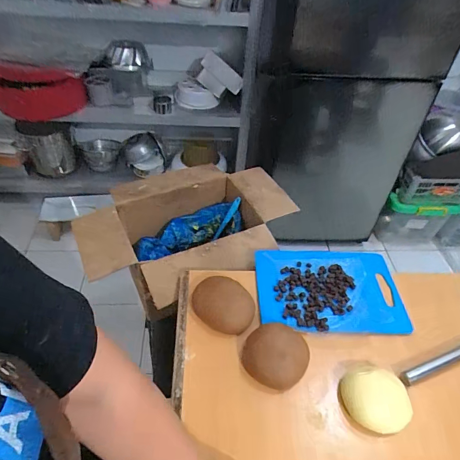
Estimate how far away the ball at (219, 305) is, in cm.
66.8
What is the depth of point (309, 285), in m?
0.73
